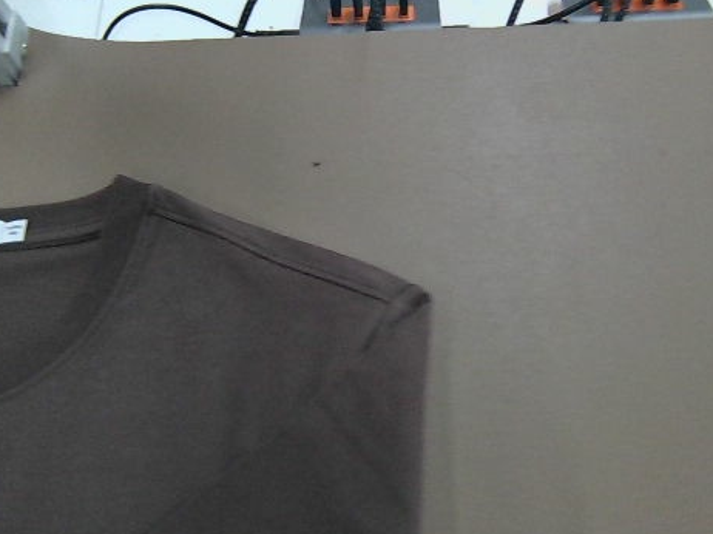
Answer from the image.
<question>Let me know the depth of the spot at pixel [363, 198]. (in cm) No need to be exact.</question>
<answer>Approx. 35 centimeters</answer>
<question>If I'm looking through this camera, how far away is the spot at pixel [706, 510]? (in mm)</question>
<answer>Approx. 287 millimeters</answer>
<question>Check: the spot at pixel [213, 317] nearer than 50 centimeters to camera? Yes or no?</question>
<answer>Yes</answer>
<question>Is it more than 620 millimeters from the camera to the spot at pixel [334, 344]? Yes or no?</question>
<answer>No</answer>
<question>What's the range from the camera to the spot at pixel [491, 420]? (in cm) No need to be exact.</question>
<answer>Approx. 30 centimeters</answer>
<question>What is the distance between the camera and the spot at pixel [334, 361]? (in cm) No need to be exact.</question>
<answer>Approx. 32 centimeters</answer>
